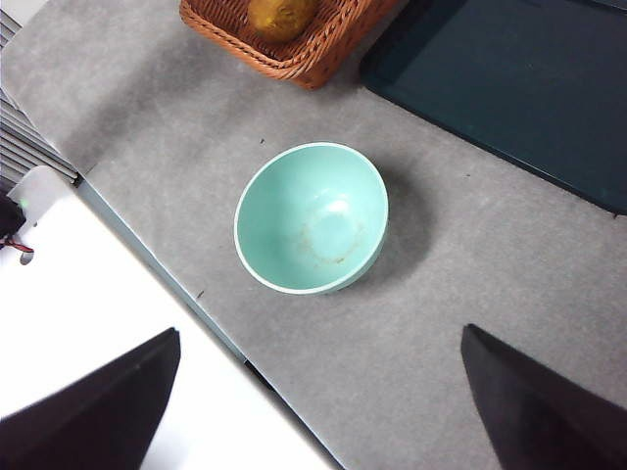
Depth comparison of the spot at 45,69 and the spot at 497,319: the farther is the spot at 45,69.
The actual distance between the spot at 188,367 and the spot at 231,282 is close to 7.9 centimeters.
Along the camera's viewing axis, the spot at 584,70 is 34.8 centimeters out.
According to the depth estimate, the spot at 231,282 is 39.0 centimeters from the camera.
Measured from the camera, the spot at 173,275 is 41.1 centimeters away.
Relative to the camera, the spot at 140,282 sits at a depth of 41.9 centimeters.
